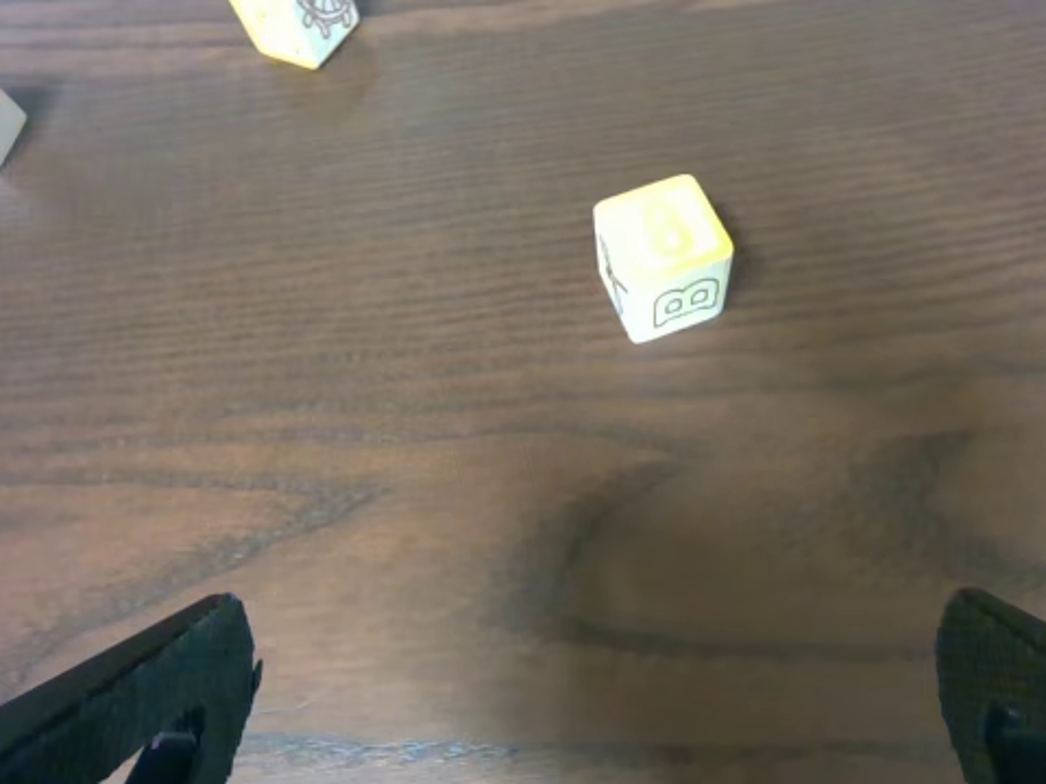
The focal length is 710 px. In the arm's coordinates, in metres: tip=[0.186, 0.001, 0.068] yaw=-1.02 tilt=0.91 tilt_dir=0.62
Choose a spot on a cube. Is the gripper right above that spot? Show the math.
Cube: at (297, 33)
Spot straight below the gripper: (612, 694)
Gap right in the picture ≈ -0.113 m
Gap up in the picture ≈ 0.221 m
Picture right, in the arm's axes = (cos(yaw), sin(yaw)) = (cos(-1.02), sin(-1.02)) = (0.523, -0.852)
Picture up, in the arm's axes = (-sin(yaw), cos(yaw)) = (0.852, 0.523)
Move = gap right × picture right + gap up × picture up = -0.113 × (0.523, -0.852) + 0.221 × (0.852, 0.523) = (0.129, 0.212) m
New position = tip + move = (0.186, 0.001) + (0.129, 0.212) = (0.315, 0.213) m
Length of the move = √(0.129² + 0.212²) = 0.248 m
Lined up (within 0.02 m)? 0.248 ≥ 0.02, so no
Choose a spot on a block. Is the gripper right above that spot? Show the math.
Block: at (665, 249)
Spot straight below the gripper: (612, 694)
Gap right in the picture ≈ 0.016 m
Gap up in the picture ≈ 0.105 m
Picture right, in the arm's axes = (cos(yaw), sin(yaw)) = (cos(-1.02), sin(-1.02)) = (0.523, -0.852)
Picture up, in the arm's axes = (-sin(yaw), cos(yaw)) = (0.852, 0.523)
Move = gap right × picture right + gap up × picture up = 0.016 × (0.523, -0.852) + 0.105 × (0.852, 0.523) = (0.098, 0.041) m
New position = tip + move = (0.186, 0.001) + (0.098, 0.041) = (0.284, 0.042) m
Length of the move = √(0.098² + 0.041²) = 0.106 m
Lined up (within 0.02 m)? 0.106 ≥ 0.02, so no
